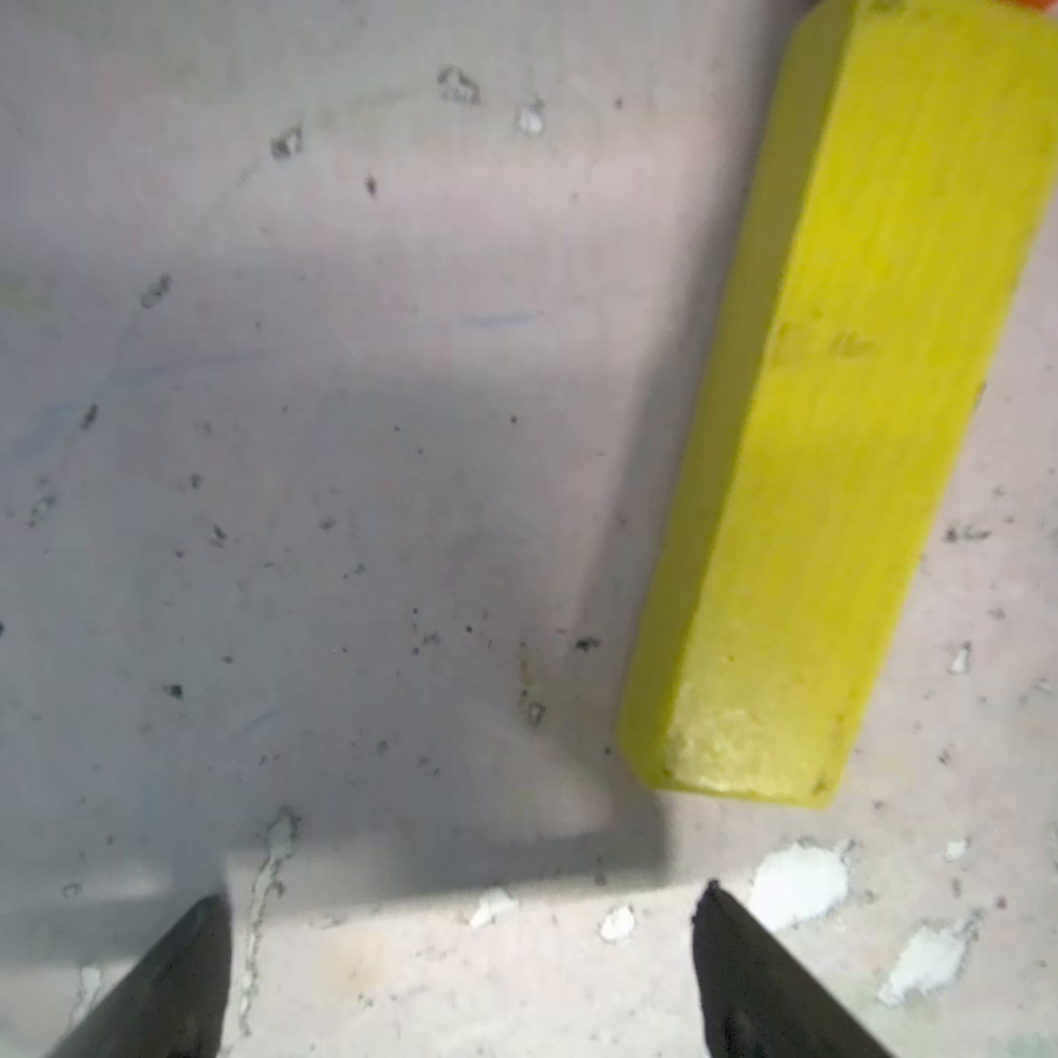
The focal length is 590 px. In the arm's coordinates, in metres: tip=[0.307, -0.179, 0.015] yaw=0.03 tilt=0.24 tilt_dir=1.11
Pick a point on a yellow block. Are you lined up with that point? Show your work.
Yellow block: pixel (924, 108)
Spot straight below the gripper: (462, 887)
Offset right in the image ≈ 0.048 m
Offset up in the image ≈ 0.100 m
Image right, in the arm's axes = (cos(yaw), sin(yaw)) = (cos(0.03), sin(0.03)) = (1.000, 0.030)
Image up, in the arm's axes = (-sin(yaw), cos(yaw)) = (-0.030, 1.000)
Move = offset right × image right + offset up × image up = 0.048 × (1.000, 0.030) + 0.100 × (-0.030, 1.000) = (0.045, 0.101) m
New position = tip + move = (0.307, -0.179) + (0.045, 0.101) = (0.352, -0.078) m
Distance to move = √(0.045² + 0.101²) = 0.111 m
Lined up (within 0.02 m)? 0.111 ≥ 0.02, so no
